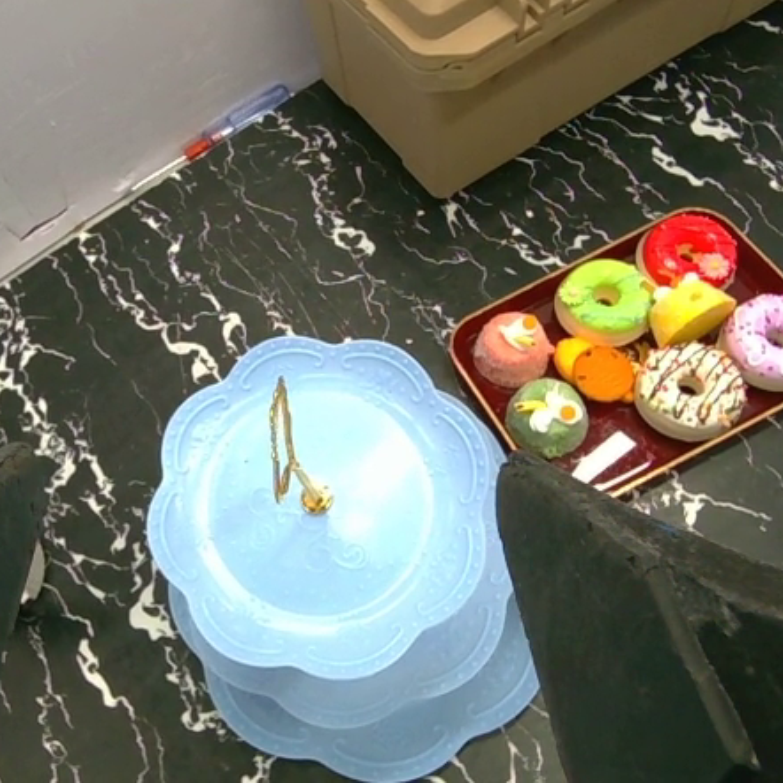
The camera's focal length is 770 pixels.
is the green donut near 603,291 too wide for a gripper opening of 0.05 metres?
Yes
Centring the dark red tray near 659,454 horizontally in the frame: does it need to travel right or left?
left
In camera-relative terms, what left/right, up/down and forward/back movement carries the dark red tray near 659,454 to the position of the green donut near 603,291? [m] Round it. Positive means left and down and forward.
[+0.02, -0.12, +0.04]
